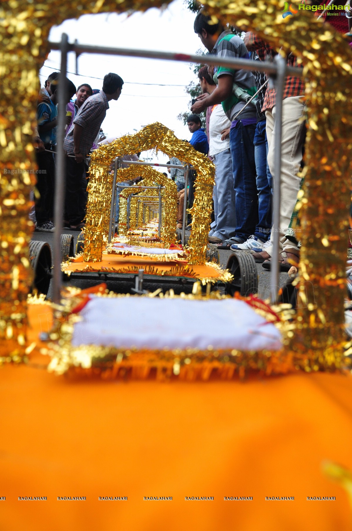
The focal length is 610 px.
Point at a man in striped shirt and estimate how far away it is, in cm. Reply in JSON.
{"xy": [238, 122], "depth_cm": 499.2}
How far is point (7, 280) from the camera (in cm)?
190.6
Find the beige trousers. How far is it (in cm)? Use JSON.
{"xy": [287, 158], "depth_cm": 371.4}
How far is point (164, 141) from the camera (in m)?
3.705
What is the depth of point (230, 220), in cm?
580.4
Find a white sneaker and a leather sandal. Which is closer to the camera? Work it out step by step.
White sneaker: at (249, 245), depth ≈ 482.7 cm
Leather sandal: at (285, 260), depth ≈ 386.1 cm
Comparison: 386.1 < 482.7
Answer: leather sandal
